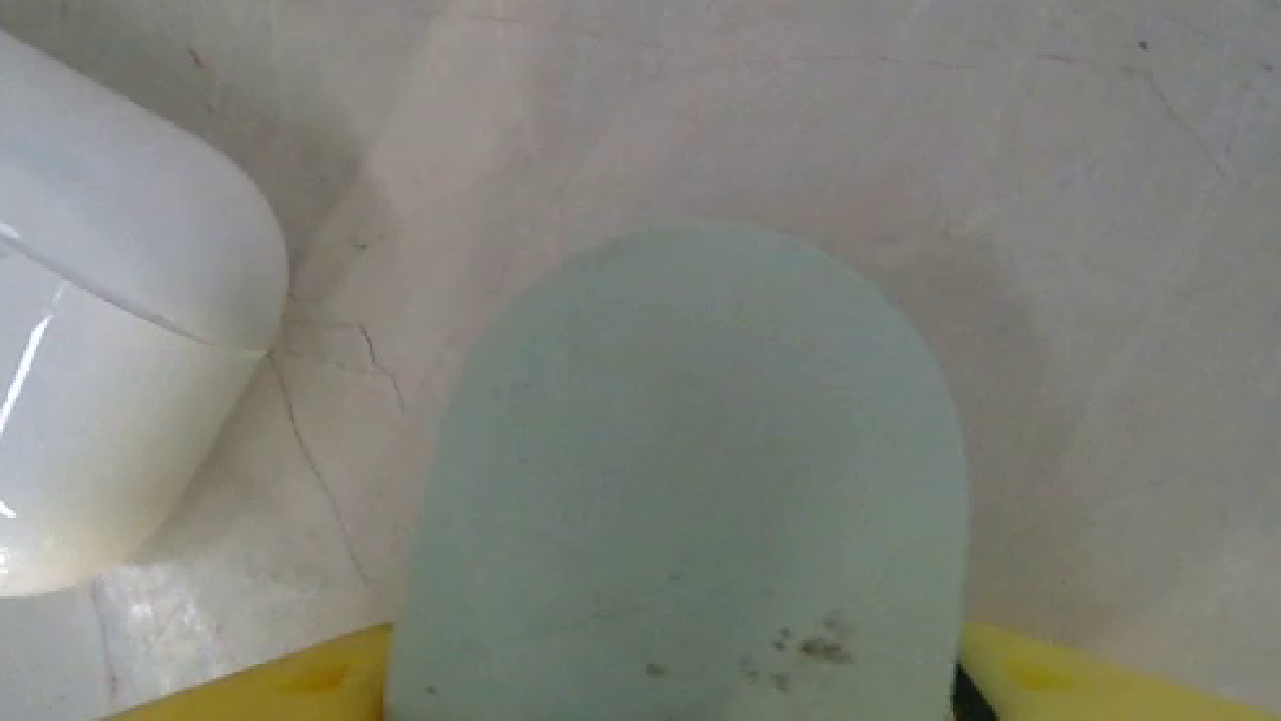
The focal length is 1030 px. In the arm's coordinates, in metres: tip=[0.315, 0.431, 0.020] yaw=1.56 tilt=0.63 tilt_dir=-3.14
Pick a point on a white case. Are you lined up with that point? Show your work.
White case: pixel (24, 342)
Going straight down, the gripper lands at: (678, 678)
Gap right in the image ≈ -0.053 m
Gap up in the image ≈ 0.029 m
Image right, in the arm's axes = (cos(yaw), sin(yaw)) = (cos(1.56), sin(1.56)) = (0.011, 1.000)
Image up, in the arm's axes = (-sin(yaw), cos(yaw)) = (-1.000, 0.011)
Move = gap right * image right + gap up * image up = -0.053 * (0.011, 1.000) + 0.029 * (-1.000, 0.011) = (-0.030, -0.053) m
New position = tip + move = (0.315, 0.431) + (-0.030, -0.053) = (0.285, 0.378) m
Length of the move = sqrt((-0.030)^2 + (-0.053)^2) = 0.061 m
Lined up (within 0.02 m)? 0.061 >= 0.02, so no
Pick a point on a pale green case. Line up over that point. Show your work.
Pale green case: pixel (675, 550)
Going straight down, the gripper lands at: (678, 678)
Gap right in the image ≈ 0.000 m
Gap up in the image ≈ 0.013 m
Image right, in the arm's axes = (cos(yaw), sin(yaw)) = (cos(1.56), sin(1.56)) = (0.011, 1.000)
Image up, in the arm's axes = (-sin(yaw), cos(yaw)) = (-1.000, 0.011)
Move = gap right * image right + gap up * image up = 0.000 * (0.011, 1.000) + 0.013 * (-1.000, 0.011) = (-0.013, 0.000) m
New position = tip + move = (0.315, 0.431) + (-0.013, 0.000) = (0.302, 0.431) m
Length of the move = sqrt((-0.013)^2 + 0.000^2) = 0.013 m
Lined up to begin with (within 0.02 m)? 0.013 < 0.02, so yes
